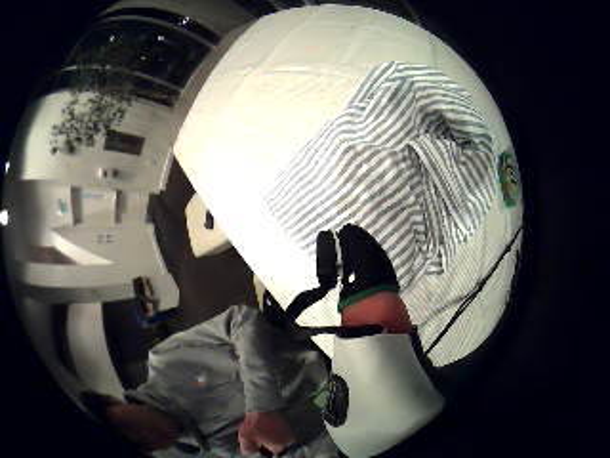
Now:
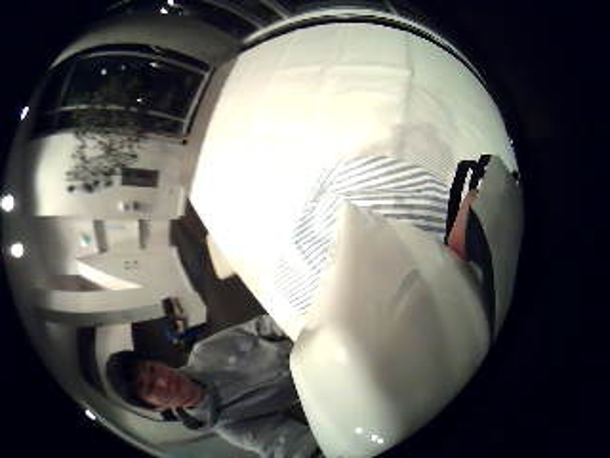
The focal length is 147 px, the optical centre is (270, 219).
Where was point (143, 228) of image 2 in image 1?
[121, 200]
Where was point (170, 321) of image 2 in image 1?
[140, 303]
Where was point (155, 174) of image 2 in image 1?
[140, 141]
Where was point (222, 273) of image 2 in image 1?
[198, 250]
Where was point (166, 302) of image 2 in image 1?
[137, 282]
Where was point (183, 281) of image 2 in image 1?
[157, 261]
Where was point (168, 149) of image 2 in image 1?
[157, 115]
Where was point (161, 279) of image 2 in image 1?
[133, 257]
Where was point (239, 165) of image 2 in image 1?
[247, 93]
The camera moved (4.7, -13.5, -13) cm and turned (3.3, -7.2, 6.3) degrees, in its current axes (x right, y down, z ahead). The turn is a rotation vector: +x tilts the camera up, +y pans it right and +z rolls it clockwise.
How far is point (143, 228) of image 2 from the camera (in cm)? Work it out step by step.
In image 1: (121, 200)
Lens distortion: too large to triangulate
Depth by eye ≈ 246.4 cm
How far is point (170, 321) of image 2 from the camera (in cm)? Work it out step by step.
In image 1: (140, 303)
Lens distortion: too large to triangulate
Depth by eye ≈ 181.9 cm
